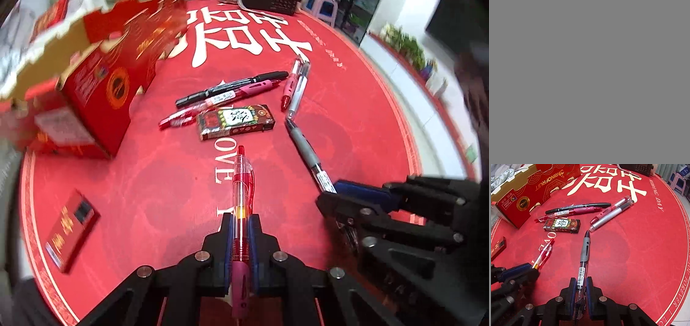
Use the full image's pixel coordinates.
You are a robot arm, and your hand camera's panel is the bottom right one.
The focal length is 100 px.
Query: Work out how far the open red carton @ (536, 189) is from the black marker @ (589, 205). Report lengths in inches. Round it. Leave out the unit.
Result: 5
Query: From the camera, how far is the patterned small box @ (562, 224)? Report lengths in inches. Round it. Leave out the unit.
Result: 6
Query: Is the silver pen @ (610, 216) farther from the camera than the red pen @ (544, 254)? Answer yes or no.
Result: yes
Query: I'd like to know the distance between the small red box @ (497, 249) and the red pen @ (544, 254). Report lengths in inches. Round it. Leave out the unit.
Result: 6
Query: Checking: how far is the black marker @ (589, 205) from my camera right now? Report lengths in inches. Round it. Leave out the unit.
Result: 7
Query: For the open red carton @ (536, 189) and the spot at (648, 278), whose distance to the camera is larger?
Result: open red carton @ (536, 189)
